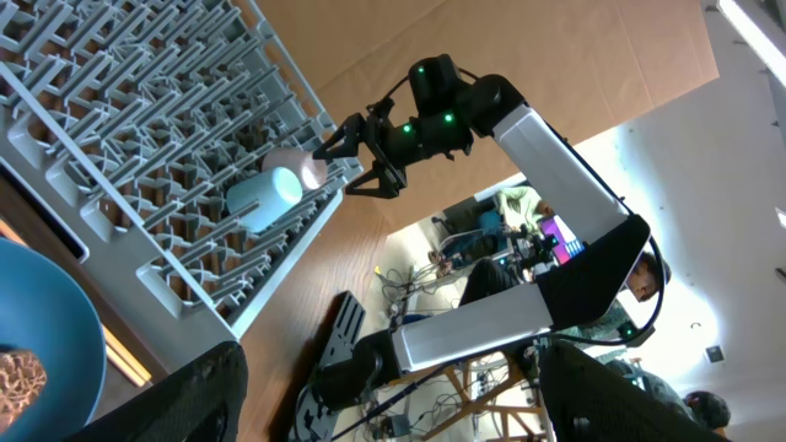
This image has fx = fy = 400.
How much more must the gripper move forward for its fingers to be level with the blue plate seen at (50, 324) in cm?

For the fingertips to be even with the blue plate seen at (50, 324), the arm must advance 18.6 centimeters.

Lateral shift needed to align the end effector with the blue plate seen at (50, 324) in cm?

Lining my fingers up with the blue plate seen at (50, 324) takes a sideways move of 28.8 centimeters to the left.

